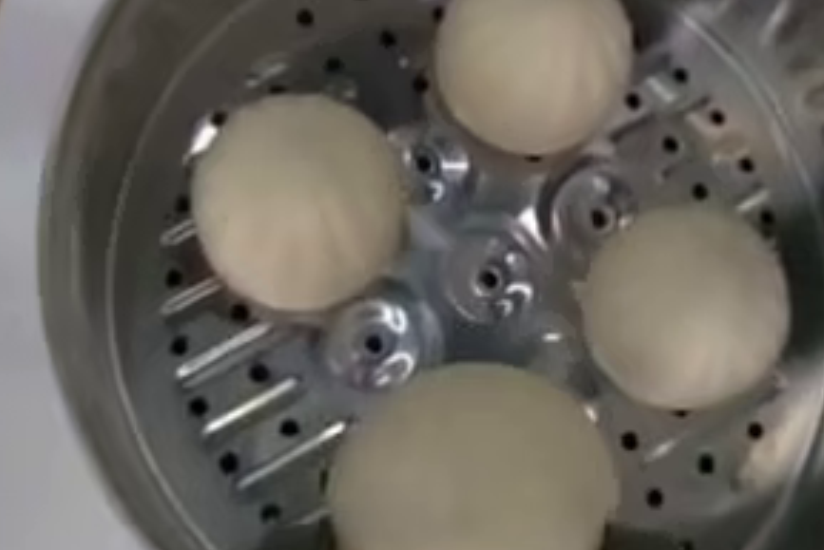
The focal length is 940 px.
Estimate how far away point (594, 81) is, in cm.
34.1
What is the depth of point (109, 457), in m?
0.28
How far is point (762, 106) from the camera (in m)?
0.36
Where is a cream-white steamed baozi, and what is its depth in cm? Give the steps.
Location: (300, 183)
Opposite edges: (297, 95), (297, 309)
Span in the image = 309 - 95 = 214 px
Physical span ≈ 7.4 cm
Distance from the camera = focal length * physical span / span in the image = 940 * 7.4 / 214 = 32.5 cm
